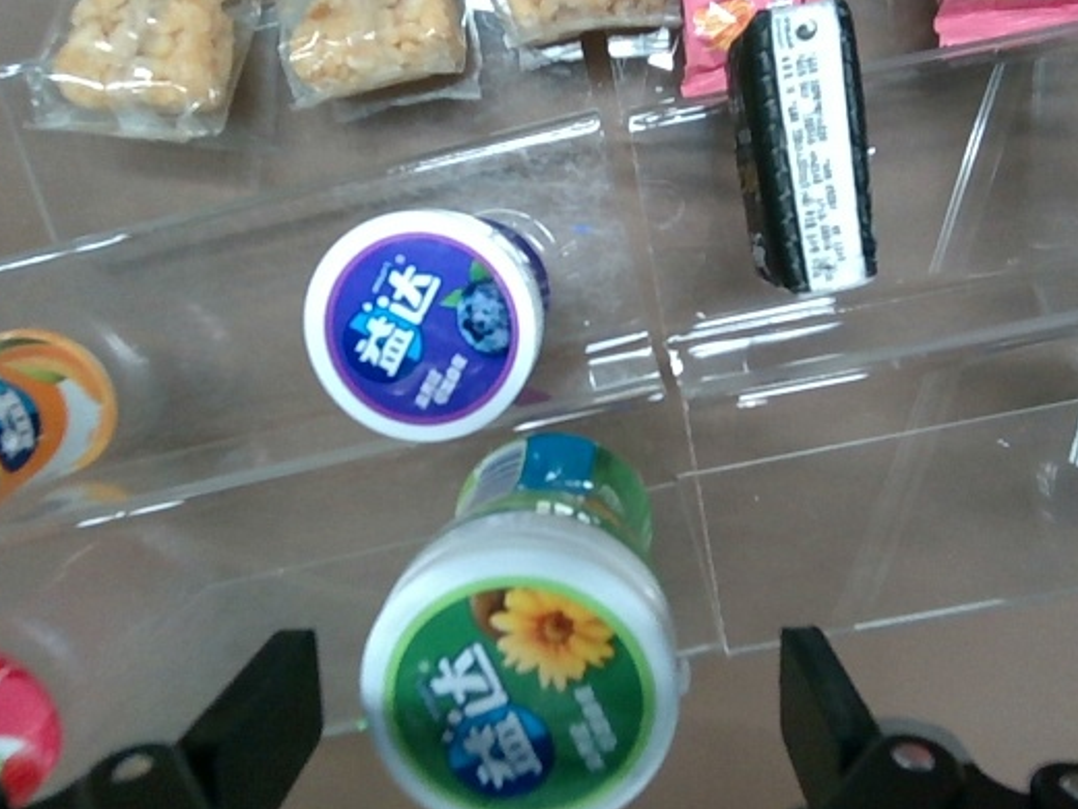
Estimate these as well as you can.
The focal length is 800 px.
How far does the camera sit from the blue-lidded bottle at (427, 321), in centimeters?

18.4

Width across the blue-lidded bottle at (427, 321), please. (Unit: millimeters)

56

